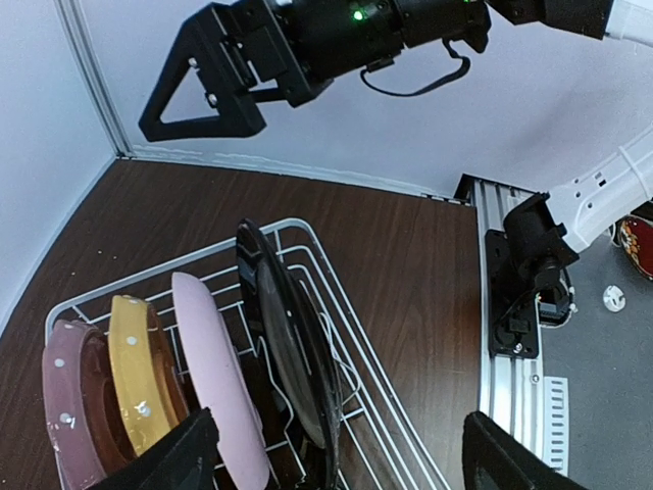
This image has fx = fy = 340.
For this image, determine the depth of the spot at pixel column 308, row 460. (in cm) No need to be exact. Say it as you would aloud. thirty centimetres
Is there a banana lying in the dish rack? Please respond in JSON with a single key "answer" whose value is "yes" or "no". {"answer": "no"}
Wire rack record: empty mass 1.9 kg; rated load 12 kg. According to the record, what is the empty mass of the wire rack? The empty mass of the wire rack is 1.9 kg.
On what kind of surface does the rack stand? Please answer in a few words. A dark brown wood-grain surface
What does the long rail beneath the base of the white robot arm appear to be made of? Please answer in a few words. Silvery metal, probably aluminium
